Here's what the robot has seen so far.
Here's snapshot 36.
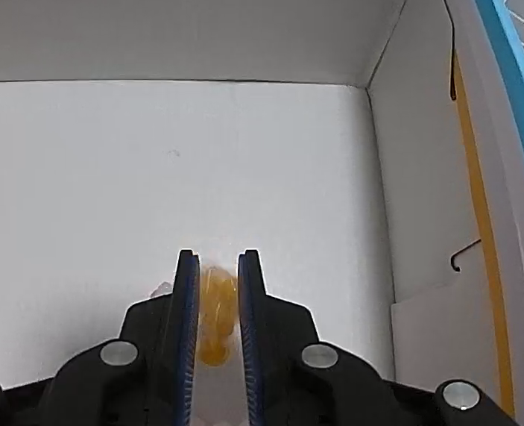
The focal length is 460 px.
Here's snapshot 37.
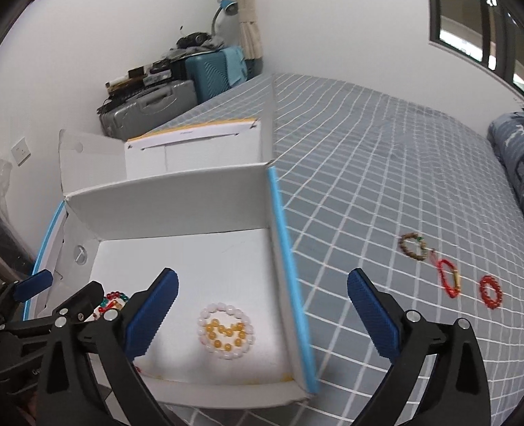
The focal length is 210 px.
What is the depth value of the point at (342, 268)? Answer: The point at (342, 268) appears at a camera distance of 10.8 inches.
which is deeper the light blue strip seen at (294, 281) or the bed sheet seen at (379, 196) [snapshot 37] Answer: Comparing how far the light blue strip seen at (294, 281) and the bed sheet seen at (379, 196) are from the camera, the farther is the bed sheet.
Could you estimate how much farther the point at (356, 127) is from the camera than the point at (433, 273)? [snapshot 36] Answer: The additional distance from the camera to the point at (356, 127), beyond the point at (433, 273), is 2.6 inches.
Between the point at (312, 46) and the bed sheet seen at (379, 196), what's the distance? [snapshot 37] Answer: The direct distance between the point at (312, 46) and the bed sheet seen at (379, 196) works out to 39.7 inches.
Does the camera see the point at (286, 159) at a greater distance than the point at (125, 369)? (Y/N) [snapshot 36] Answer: Y
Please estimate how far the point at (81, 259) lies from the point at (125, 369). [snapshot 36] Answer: Between the point at (81, 259) and the point at (125, 369), the distance is 5.1 inches.
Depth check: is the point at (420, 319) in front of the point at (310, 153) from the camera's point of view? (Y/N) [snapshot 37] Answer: Y
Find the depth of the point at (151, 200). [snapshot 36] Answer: Looking through the camera, the point at (151, 200) is about 8.0 inches away.
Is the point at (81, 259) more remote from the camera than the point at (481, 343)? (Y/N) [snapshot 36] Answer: Y
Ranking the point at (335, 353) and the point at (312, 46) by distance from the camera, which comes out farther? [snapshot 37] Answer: Checking the point at (335, 353) against the point at (312, 46), the farther from the camera turns out to be the point at (312, 46).
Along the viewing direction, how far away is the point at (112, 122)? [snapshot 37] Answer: Seen from the camera, the point at (112, 122) lies at a depth of 24.1 inches.
